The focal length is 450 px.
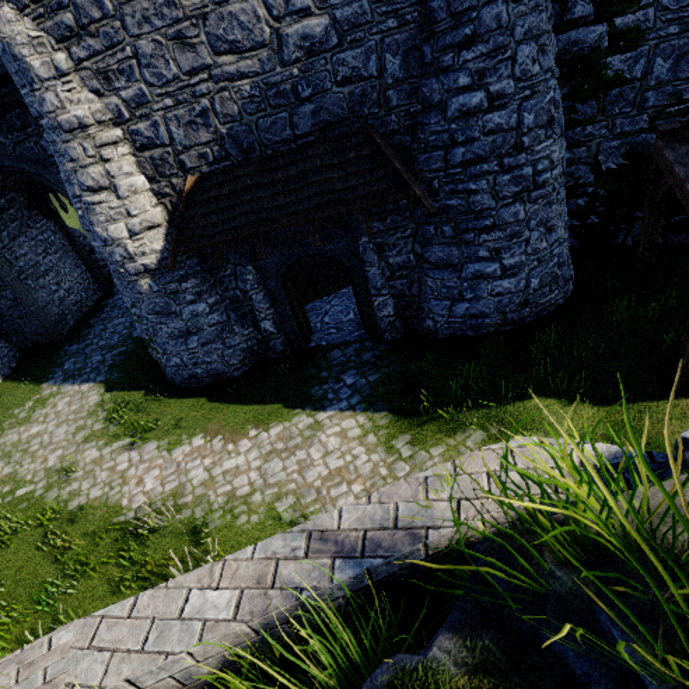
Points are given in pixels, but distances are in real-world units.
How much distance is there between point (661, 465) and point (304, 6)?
930 centimetres

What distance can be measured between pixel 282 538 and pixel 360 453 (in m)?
6.87

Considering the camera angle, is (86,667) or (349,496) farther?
(349,496)

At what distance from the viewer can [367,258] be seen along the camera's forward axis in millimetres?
11157

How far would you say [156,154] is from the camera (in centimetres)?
1027

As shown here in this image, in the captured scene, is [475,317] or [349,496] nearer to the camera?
[349,496]

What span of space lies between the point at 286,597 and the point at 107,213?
35.4 feet

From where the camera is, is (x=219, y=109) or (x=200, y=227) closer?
(x=219, y=109)

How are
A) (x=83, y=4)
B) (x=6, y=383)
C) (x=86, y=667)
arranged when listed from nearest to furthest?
(x=86, y=667) → (x=83, y=4) → (x=6, y=383)

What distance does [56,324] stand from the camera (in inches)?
725

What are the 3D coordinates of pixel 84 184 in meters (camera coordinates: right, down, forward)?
(-6.01, -3.66, 10.31)

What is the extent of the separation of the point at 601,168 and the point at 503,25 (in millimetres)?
4863

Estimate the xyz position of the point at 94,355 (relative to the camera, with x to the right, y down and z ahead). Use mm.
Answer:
(-9533, 438, 16552)

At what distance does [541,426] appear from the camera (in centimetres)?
856

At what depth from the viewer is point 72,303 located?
1944 cm

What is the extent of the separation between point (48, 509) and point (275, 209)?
8.95 metres

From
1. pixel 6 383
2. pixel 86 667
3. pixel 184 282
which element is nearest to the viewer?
pixel 86 667

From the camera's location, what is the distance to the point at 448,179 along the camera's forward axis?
9.60m

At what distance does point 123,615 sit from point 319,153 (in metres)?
9.12

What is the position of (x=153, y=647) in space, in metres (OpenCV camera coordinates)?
(-1.12, 1.77, 2.43)

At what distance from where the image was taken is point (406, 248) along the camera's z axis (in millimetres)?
11142

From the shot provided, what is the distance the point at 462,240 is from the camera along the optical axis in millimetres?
10280

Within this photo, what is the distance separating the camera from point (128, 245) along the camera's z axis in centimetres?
1100
